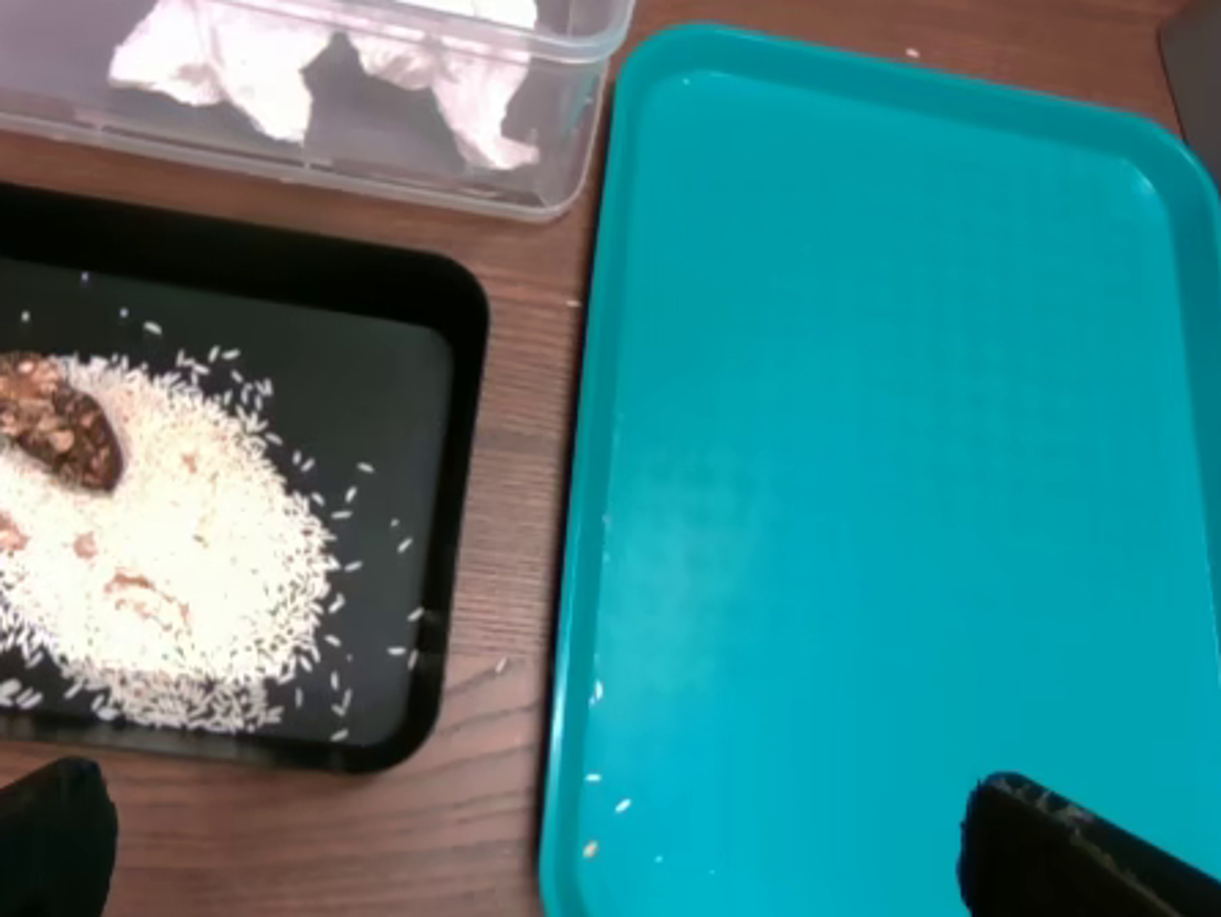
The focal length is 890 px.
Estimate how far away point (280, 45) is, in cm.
34.0
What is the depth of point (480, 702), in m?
0.324
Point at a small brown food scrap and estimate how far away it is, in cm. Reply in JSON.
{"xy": [31, 406], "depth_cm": 30.4}
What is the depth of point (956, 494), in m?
0.379
